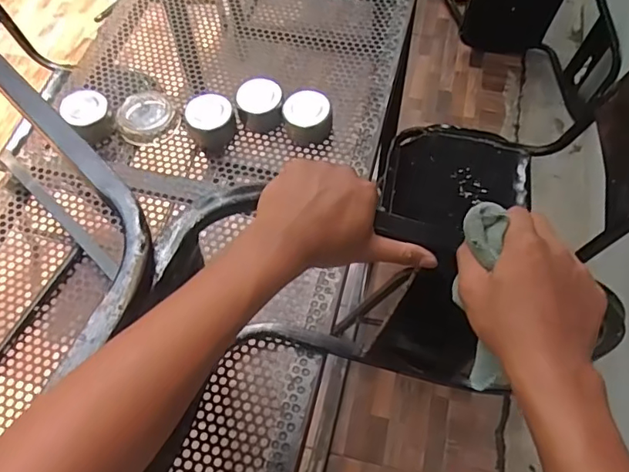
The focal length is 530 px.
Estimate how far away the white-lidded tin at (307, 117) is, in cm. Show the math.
Endpoints: (306, 89), (306, 146)
Actual size ~ 9.6 cm
Apparent size = 146 - 89 = 57 px
Distance from the camera = focal length * actual size / apparent size = 530 * 9.6 / 57 = 89.3 cm
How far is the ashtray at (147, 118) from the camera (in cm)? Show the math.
Endpoints: (115, 118), (180, 118)
Actual size ~ 11.6 cm
Apparent size = 180 - 115 = 65 px
Distance from the camera = focal length * actual size / apparent size = 530 * 11.6 / 65 = 94.6 cm
